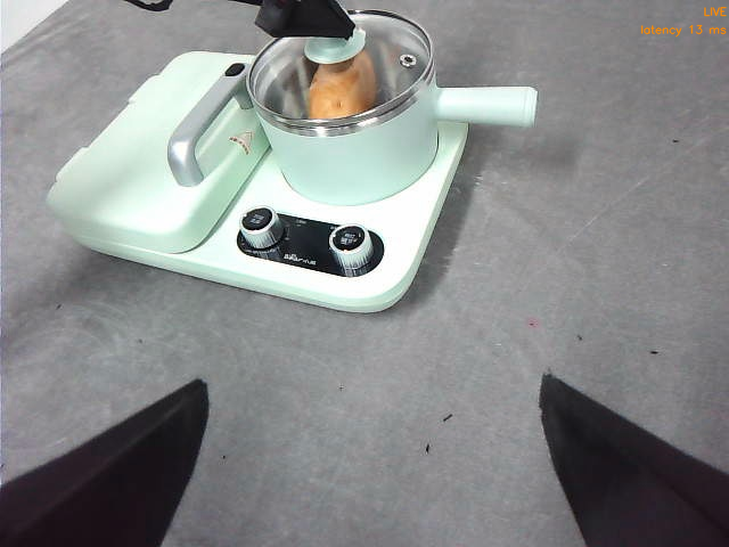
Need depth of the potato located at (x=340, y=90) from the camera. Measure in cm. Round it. 42 centimetres
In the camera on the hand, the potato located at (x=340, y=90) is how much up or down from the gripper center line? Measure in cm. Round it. up 6 centimetres
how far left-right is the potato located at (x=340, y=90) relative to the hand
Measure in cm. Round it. left 3 centimetres
